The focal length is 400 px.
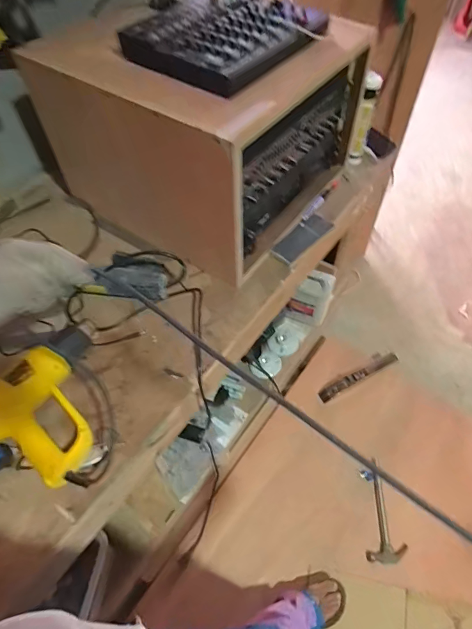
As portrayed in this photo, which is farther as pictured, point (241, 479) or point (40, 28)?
point (241, 479)

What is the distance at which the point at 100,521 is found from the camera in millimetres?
673

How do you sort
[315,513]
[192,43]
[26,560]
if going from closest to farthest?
[26,560]
[192,43]
[315,513]

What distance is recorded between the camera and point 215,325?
0.792m

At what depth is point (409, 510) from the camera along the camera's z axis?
1.189 meters

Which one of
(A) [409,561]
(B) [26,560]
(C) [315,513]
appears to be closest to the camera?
(B) [26,560]

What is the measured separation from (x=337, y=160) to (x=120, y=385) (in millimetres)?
772

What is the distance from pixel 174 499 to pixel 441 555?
811 mm

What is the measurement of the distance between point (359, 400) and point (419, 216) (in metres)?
1.215

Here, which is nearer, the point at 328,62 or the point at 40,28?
the point at 328,62

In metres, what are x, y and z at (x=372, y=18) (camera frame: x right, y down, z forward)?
(0.369, -0.784, 1.076)

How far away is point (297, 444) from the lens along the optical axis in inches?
54.85

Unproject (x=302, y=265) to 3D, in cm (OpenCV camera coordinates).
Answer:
(15.2, -10.7, 89.3)

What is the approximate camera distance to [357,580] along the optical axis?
44.58 inches

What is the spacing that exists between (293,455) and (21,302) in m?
1.154

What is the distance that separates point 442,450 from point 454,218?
1365mm

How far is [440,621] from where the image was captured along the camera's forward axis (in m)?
1.055

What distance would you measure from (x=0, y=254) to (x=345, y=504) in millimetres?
1259

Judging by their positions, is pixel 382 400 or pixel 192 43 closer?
pixel 192 43

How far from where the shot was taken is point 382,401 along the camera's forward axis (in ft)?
4.751

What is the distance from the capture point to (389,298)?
1803mm

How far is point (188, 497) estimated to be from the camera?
1.179 metres

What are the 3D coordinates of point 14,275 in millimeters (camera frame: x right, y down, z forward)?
(-225, -37, 429)
